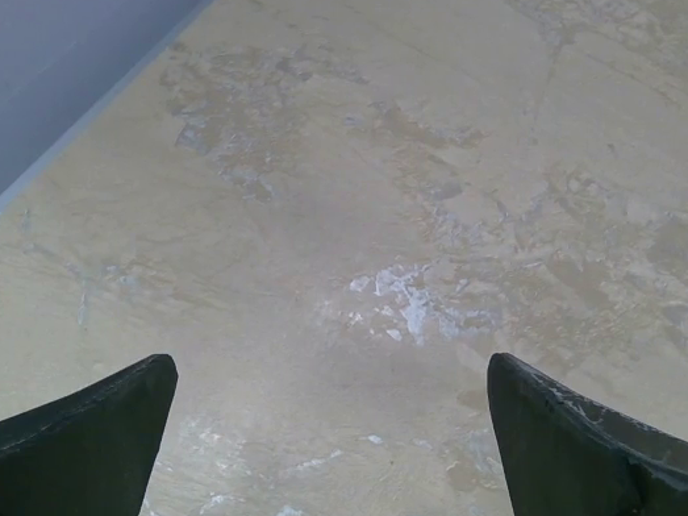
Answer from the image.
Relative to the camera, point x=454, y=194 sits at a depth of 298 millimeters.
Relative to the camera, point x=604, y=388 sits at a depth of 251 millimeters.
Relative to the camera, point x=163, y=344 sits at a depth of 254 millimeters.
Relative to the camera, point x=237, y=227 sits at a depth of 283 millimeters.
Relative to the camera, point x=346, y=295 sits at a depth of 268 millimeters.
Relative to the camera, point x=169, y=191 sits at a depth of 292 millimeters.
